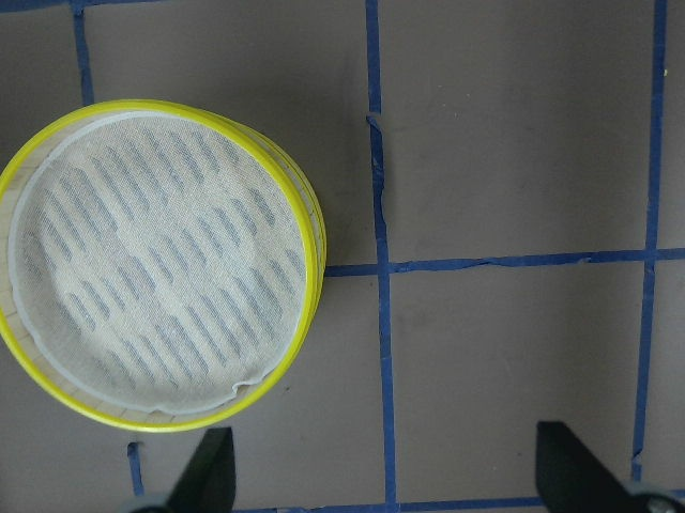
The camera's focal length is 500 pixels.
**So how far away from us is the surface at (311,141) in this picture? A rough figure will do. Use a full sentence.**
The surface at (311,141) lies at roughly 0.42 m from the camera.

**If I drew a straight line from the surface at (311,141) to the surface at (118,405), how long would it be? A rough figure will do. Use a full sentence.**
A string stretched from the surface at (311,141) to the surface at (118,405) would measure 0.25 m.

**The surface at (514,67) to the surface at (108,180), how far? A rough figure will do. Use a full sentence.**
The real-world distance between the surface at (514,67) and the surface at (108,180) is approximately 0.33 m.

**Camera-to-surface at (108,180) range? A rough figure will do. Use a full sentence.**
The depth of the surface at (108,180) is 0.34 m.

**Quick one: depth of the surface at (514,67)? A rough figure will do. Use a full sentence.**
Relative to the camera, the surface at (514,67) sits at a depth of 0.41 m.

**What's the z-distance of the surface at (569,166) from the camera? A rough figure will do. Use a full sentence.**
From the lens, the surface at (569,166) is about 0.42 m away.

